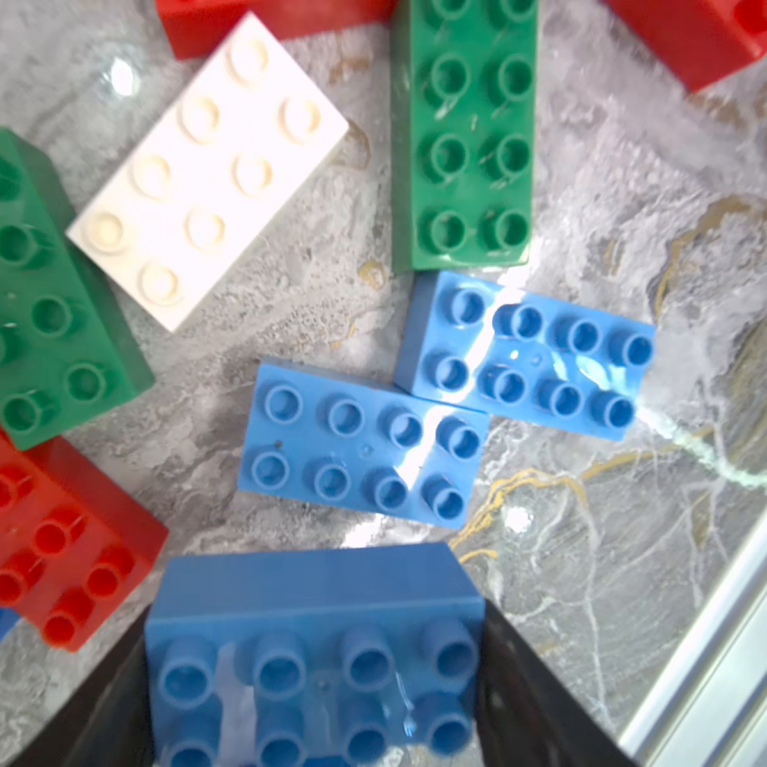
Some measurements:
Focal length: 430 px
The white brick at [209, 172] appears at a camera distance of ten centimetres.
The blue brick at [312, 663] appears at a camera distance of eight centimetres.
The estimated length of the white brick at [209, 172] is six centimetres.
